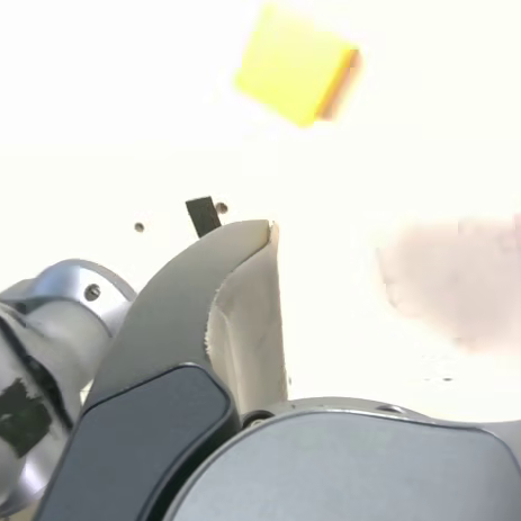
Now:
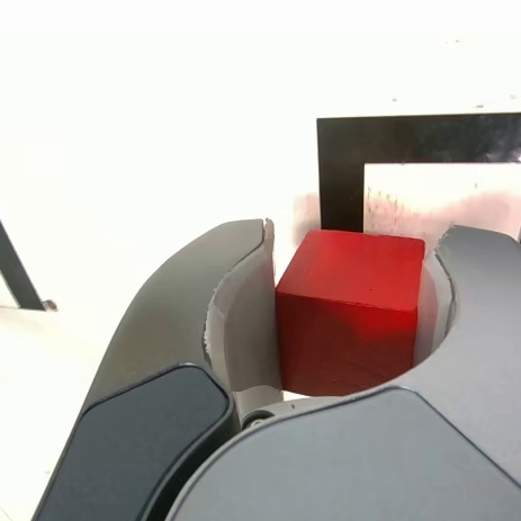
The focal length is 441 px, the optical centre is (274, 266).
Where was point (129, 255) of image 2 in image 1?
[363, 330]
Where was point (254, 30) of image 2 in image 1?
[478, 159]
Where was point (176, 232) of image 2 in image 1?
[405, 307]
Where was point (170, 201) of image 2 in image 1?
[403, 284]
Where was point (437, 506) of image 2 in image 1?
out of view
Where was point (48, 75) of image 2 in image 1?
[314, 208]
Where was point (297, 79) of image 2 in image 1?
[511, 185]
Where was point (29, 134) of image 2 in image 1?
[292, 250]
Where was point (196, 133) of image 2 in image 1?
[428, 232]
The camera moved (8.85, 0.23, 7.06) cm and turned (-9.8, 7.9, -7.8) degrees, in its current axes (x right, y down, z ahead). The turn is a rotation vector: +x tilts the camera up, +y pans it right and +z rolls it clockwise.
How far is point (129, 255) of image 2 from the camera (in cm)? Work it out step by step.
In image 1: (363, 330)
Lens distortion: small
With the camera's turn undone = (363, 330) rotated by (9.8, -7.9, 7.8) degrees = (296, 261)
Parallax in x = 296 - 129 = 167 px
Pixels from centre = 296 - 274 = 22 px
Depth = (focal length · move right - pixels from centre · move ahead) / parallax = (441 · 8.85 - 22 · 7.06) / 167 = (3902.85 - 155.32) / 167 = 3747.53 / 167 = 22.4 cm
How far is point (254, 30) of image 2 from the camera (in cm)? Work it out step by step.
In image 1: (478, 159)
Lens distortion: small
With the camera's turn undone = (478, 159) rotated by (9.8, -7.9, 7.8) degrees = (434, 109)
Parallax in x = 434 - 254 = 180 px
Pixels from centre = 434 - 274 = 160 px
Depth = (focal length · move right - pixels from centre · move ahead) / parallax = (441 · 8.85 - 160 · 7.06) / 180 = (3902.85 - 1129.6) / 180 = 2773.25 / 180 = 15.4 cm
